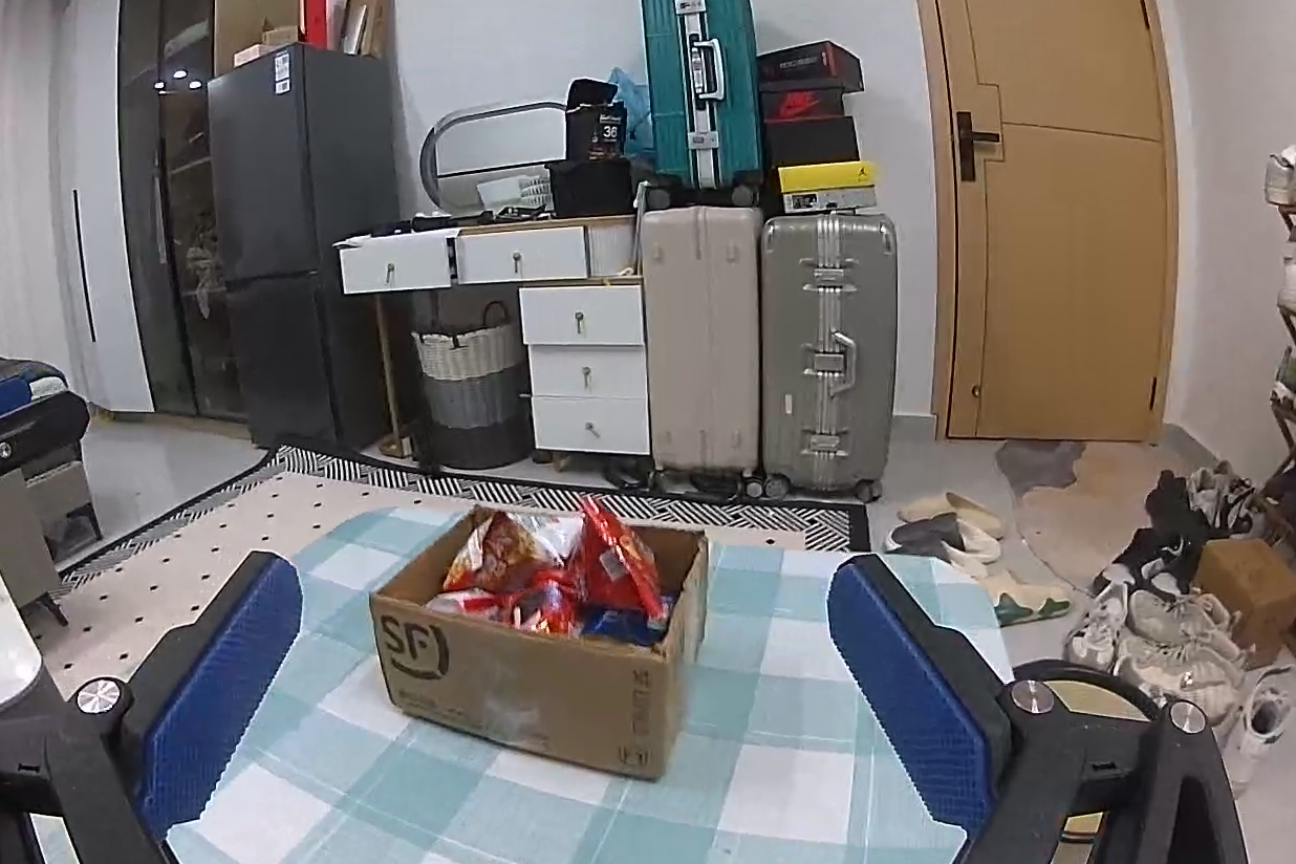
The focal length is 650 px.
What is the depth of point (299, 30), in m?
2.27
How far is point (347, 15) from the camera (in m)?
2.26
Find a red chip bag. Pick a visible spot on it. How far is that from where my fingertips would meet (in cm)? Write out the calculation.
Where the fingertips would meet: pixel (569, 557), depth: about 12.9 cm
Red chip bag: pixel (619, 571), depth: about 43.1 cm
Ahead = object depth - fingertip depth = 43.1 - 12.9 = 30.2 cm
Right of the fingertips: about 3.7 cm
Down from the fingertips: about 9.6 cm
Straight-line distance = sqrt(ahead^2 + right^2 + down^2) = sqrt(30.2^2 + 3.7^2 + 9.6^2) = 31.9 cm
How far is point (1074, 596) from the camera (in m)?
1.06
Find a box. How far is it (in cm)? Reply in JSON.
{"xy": [601, 704], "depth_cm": 35.5}
